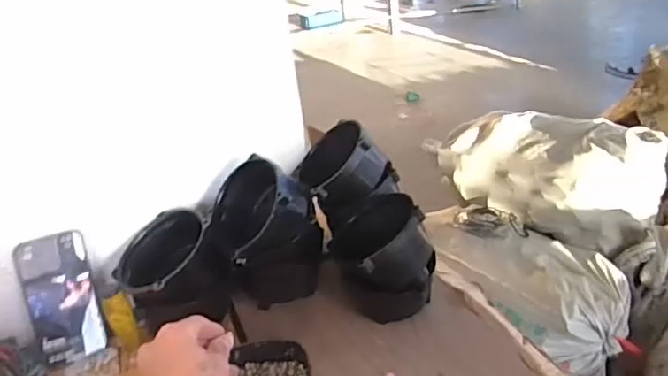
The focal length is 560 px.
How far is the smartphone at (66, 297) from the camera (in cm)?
72.0
